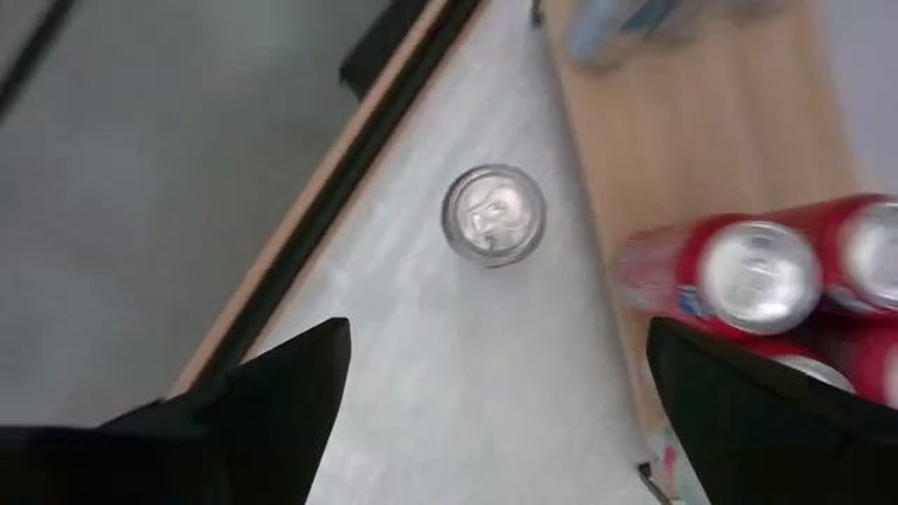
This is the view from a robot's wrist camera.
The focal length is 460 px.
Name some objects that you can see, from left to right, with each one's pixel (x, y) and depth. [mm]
1. silver soda can: [493, 216], 267 mm
2. silver soda can: [601, 34], 282 mm
3. red soda can: [734, 275], 218 mm
4. wooden tray: [744, 117], 339 mm
5. red soda can: [855, 239], 215 mm
6. red soda can: [866, 354], 222 mm

